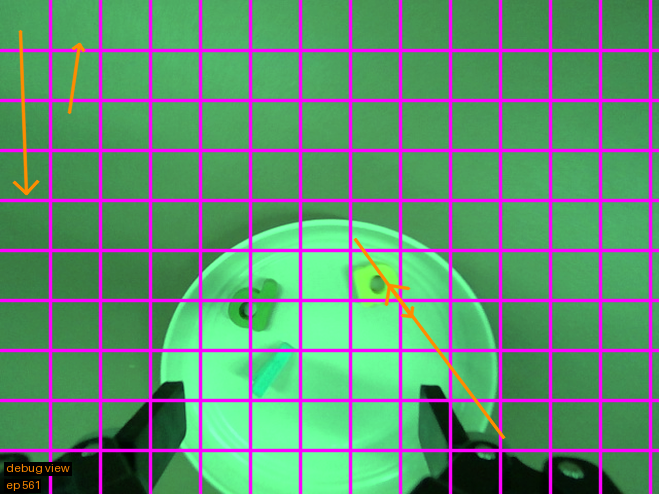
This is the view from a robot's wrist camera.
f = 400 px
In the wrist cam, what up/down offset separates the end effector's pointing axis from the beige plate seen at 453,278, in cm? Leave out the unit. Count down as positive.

-4

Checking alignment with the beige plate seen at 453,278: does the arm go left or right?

right

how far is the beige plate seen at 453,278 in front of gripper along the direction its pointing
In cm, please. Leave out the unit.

6

